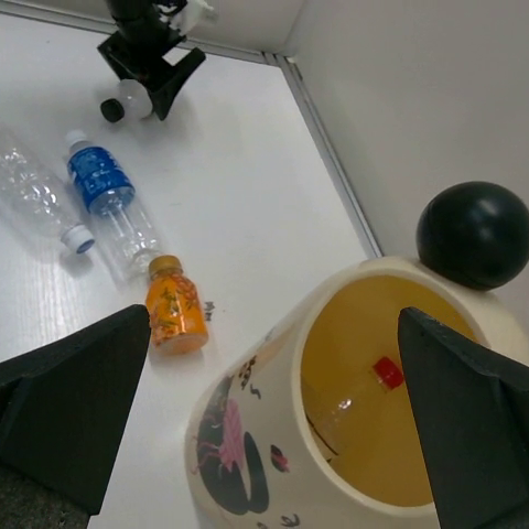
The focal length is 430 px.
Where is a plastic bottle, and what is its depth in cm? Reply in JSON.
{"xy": [128, 237], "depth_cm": 56.5}
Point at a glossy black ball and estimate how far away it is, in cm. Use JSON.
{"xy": [475, 236], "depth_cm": 26.6}
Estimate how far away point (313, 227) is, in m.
0.736
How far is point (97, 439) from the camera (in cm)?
11.1
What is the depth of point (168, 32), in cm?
58.1
